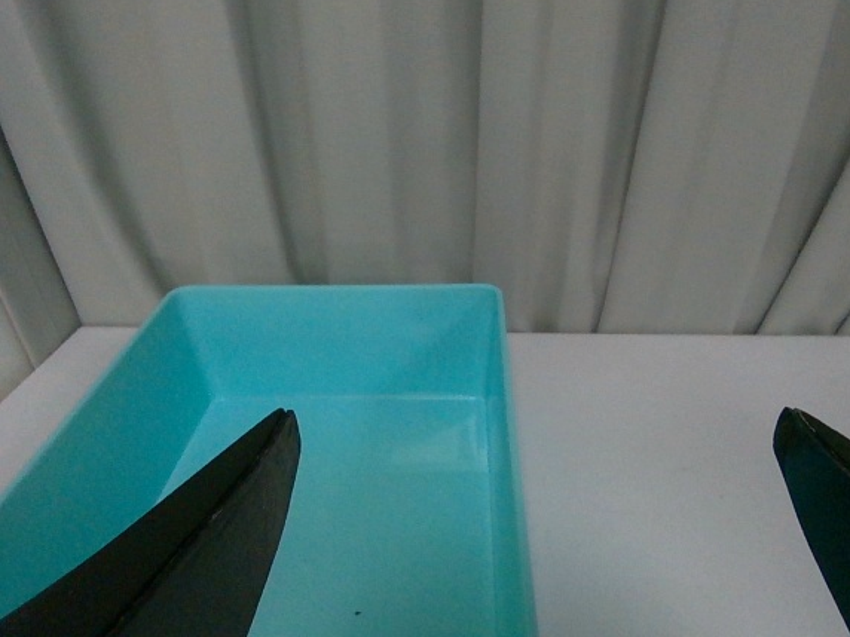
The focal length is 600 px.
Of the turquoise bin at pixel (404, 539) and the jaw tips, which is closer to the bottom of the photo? the turquoise bin at pixel (404, 539)
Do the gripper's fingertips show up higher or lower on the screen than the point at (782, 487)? higher
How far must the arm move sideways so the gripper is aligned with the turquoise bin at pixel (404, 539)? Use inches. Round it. left 2
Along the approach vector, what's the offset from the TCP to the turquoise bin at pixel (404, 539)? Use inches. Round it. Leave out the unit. 6
